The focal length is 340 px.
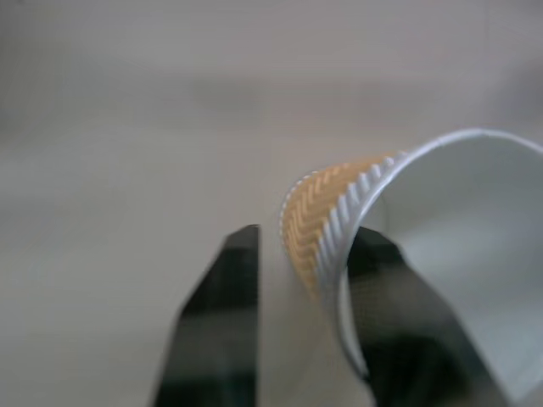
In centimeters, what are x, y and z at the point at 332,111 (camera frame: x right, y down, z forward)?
(3.3, -4.7, 17.0)

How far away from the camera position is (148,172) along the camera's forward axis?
0.145 meters

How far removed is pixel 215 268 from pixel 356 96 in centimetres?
13.6

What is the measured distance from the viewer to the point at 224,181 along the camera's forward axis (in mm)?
156

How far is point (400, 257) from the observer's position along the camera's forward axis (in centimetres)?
7.1

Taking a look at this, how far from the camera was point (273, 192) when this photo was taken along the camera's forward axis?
163 millimetres

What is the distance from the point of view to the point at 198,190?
0.498ft

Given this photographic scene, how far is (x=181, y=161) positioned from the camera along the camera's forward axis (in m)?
0.149

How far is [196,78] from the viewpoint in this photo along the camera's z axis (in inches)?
5.84

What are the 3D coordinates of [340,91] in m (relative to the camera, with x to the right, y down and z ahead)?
(0.038, -0.057, 0.171)

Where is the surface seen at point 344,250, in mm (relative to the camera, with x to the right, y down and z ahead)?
(17, 11, 76)

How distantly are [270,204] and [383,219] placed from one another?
0.176 ft

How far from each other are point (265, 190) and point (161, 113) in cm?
5.8

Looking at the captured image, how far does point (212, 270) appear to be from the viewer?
0.236 feet

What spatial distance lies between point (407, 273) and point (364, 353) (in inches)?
0.76

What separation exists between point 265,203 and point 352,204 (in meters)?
0.088

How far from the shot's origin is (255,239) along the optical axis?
0.077m
